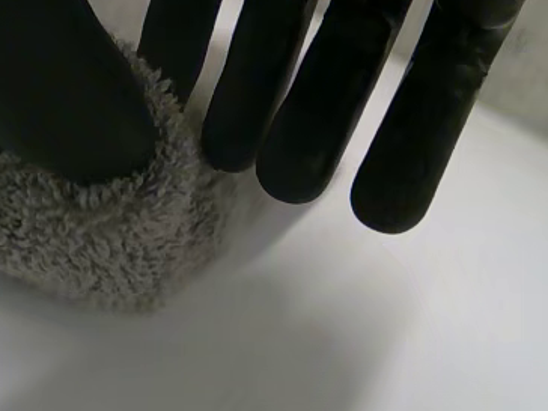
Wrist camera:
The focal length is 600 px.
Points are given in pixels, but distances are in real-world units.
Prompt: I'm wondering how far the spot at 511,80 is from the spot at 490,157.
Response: 129 mm

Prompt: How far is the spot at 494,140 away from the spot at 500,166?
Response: 52 mm

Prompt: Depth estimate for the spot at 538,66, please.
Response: 604 mm

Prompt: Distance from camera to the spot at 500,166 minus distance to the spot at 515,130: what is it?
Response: -91 mm

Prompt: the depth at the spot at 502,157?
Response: 544 mm

